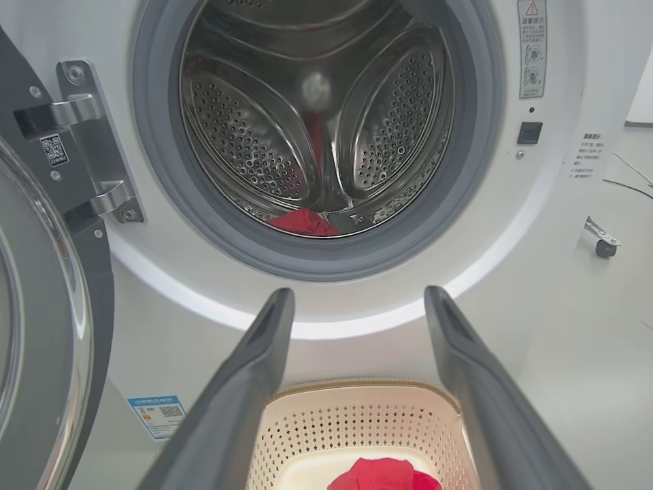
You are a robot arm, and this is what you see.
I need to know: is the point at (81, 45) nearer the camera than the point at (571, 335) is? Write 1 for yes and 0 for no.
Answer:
1
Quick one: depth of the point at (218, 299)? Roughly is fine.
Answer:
37 cm
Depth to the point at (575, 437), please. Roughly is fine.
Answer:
47 cm
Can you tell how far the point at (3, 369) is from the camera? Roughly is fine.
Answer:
20 cm
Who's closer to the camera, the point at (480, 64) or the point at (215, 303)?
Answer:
the point at (480, 64)
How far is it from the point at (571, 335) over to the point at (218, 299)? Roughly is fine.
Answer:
70 cm
